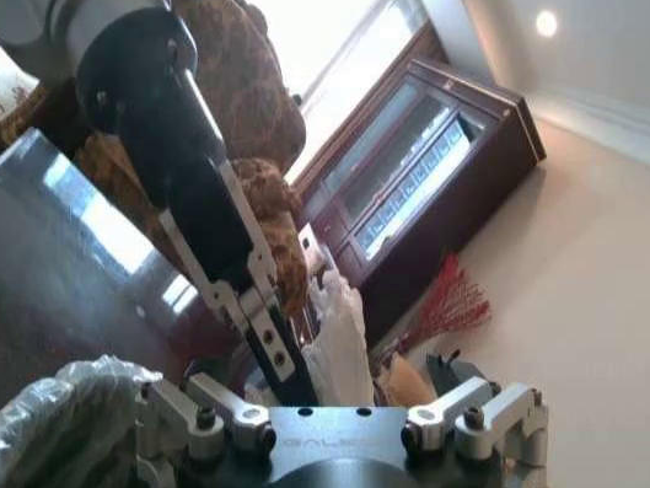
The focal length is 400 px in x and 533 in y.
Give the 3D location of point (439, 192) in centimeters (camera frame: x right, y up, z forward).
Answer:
(77.4, 26.6, 275.0)

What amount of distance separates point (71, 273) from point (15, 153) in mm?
223

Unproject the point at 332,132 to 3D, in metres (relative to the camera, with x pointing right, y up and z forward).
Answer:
(0.073, 0.879, 4.165)

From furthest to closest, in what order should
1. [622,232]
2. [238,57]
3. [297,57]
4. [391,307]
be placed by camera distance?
[297,57]
[391,307]
[622,232]
[238,57]

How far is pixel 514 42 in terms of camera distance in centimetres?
320.3

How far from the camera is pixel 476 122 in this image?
2865mm

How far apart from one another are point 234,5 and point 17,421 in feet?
6.221

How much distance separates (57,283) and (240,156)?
1.387m

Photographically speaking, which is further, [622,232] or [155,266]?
[622,232]

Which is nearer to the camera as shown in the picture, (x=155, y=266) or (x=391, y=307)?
(x=155, y=266)

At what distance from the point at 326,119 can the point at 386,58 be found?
771 mm

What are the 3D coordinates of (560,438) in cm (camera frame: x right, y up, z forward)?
(114.2, -70.5, 199.8)

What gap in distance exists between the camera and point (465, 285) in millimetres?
2659

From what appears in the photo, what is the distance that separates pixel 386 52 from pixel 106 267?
378.2cm

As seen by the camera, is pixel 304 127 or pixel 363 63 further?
pixel 363 63

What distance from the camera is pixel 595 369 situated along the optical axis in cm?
205.1

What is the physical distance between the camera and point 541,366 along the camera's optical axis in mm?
2229

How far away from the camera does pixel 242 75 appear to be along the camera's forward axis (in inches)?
75.09

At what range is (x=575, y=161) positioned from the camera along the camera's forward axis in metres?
2.718

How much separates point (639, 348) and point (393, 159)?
6.408 ft

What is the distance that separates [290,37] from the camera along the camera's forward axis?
389.6 centimetres

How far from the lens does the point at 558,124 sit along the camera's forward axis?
9.749 ft

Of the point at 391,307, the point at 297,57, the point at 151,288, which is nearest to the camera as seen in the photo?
the point at 151,288
